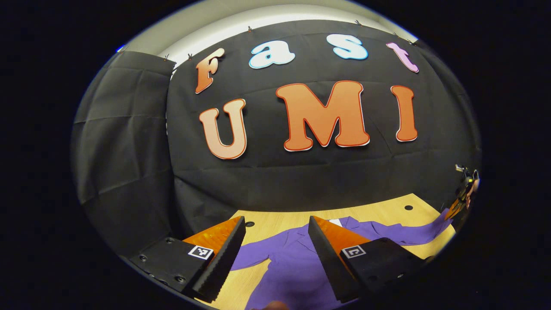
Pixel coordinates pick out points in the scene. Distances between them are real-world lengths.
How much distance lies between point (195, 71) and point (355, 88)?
3.185 feet

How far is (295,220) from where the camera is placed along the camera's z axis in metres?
0.673

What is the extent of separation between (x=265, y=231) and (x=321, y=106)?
708 millimetres

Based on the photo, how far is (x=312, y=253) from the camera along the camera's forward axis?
0.382m

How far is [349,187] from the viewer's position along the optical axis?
61.2 cm

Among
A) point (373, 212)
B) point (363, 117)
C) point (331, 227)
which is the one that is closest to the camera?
point (331, 227)

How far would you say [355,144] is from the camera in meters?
0.516

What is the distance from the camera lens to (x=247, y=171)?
721 mm

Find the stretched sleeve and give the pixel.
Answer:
(413,232)

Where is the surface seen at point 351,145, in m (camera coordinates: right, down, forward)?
(0.329, -0.061, 0.522)

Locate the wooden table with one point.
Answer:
(387, 213)

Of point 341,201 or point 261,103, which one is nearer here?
point 261,103

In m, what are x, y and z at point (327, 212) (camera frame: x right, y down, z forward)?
(0.299, 0.353, 0.689)

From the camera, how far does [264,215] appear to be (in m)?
0.764

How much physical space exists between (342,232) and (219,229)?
118 millimetres

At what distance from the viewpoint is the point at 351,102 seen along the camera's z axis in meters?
0.467

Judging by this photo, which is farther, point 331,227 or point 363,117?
point 363,117

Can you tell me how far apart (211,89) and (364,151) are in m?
0.888

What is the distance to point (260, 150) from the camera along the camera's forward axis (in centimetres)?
65.3

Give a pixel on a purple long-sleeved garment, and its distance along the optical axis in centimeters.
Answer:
(297, 258), 36.5 centimeters
